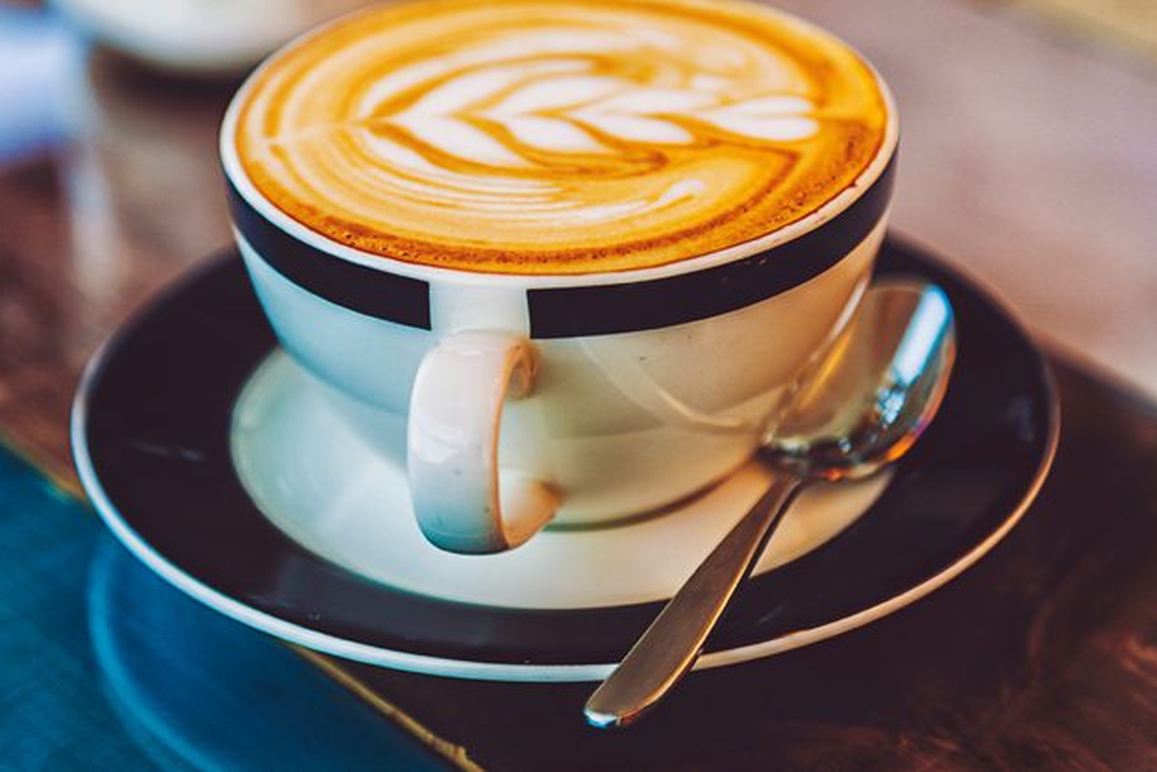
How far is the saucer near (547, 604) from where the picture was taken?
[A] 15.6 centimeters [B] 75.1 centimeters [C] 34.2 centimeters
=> C
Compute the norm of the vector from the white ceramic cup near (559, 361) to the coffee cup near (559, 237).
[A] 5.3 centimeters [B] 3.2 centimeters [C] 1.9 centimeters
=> C
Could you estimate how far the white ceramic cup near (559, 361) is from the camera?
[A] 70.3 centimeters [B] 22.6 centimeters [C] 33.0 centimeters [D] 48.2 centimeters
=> C
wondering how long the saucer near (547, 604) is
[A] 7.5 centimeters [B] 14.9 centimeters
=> B
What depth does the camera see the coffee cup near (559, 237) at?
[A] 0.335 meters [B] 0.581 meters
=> A
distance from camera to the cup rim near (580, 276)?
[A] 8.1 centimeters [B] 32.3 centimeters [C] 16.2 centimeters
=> B
